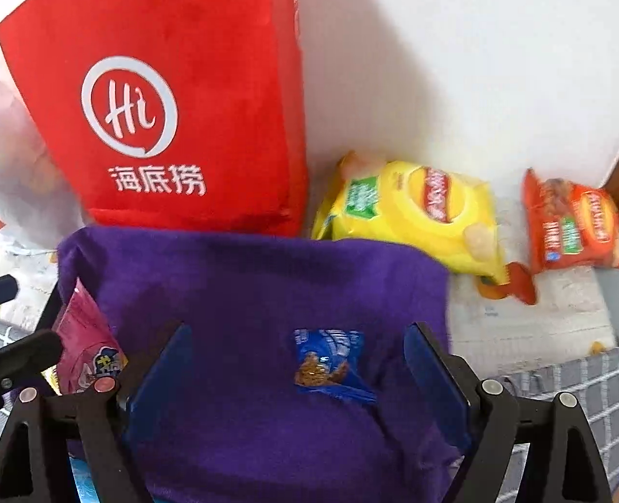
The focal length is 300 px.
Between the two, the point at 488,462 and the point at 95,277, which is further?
the point at 95,277

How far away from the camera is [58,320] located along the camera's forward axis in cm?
20.5

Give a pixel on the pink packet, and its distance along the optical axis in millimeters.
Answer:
(86, 349), 149 millimeters

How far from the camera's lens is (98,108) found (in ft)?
0.515

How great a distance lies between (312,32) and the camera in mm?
203

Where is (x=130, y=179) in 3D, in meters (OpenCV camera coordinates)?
(-0.150, -0.060, 0.214)

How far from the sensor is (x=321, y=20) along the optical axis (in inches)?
7.62

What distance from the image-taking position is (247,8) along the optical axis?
0.106m

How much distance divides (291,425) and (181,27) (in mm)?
250

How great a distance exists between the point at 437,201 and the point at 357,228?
0.282 ft

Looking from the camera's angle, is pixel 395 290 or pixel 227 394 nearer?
pixel 227 394

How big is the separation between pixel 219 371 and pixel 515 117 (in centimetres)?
36.8

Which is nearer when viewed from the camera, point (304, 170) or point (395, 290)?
point (395, 290)

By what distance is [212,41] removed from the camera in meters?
0.122

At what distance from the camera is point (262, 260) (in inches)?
9.69

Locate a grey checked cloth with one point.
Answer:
(584,398)

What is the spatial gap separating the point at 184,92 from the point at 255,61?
51mm

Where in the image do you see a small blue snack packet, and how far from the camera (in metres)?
(329, 361), 0.191 metres

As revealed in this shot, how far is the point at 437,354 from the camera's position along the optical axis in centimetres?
8.6

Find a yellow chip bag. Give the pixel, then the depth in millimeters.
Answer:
(414,209), 253 millimeters

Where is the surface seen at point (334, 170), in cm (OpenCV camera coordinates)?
(2.8, -8.8, 31.7)

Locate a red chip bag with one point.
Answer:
(572, 223)
